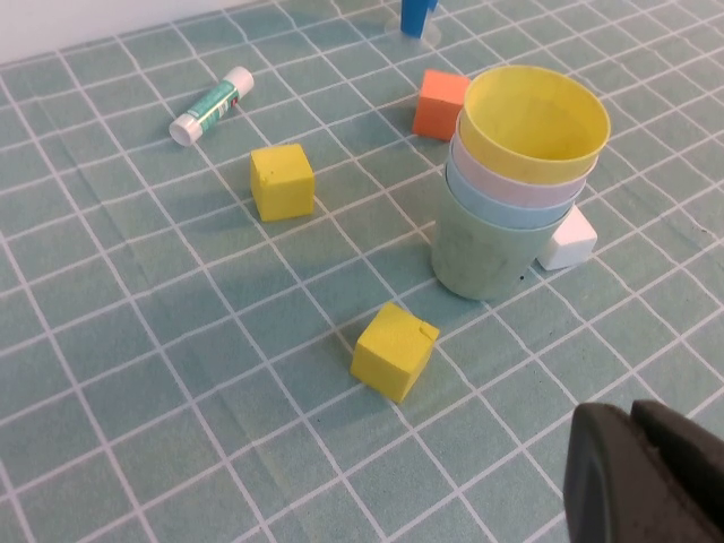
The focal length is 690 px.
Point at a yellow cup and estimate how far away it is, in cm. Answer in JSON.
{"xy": [534, 125], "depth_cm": 38.8}
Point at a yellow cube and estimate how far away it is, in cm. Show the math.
Position in the image: (393, 350)
Edges: (371, 385), (413, 317)
Span in the image = √((413 − 371)² + (385 − 317)²) = 80 px
True span ≈ 4.6 cm
Depth = focal length × true span / span in the image = 690 × 4.6 / 80 = 39.7 cm
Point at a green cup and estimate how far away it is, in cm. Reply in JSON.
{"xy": [481, 259], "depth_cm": 39.9}
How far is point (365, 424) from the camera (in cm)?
38.4
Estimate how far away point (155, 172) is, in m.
0.479
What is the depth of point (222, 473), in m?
0.358
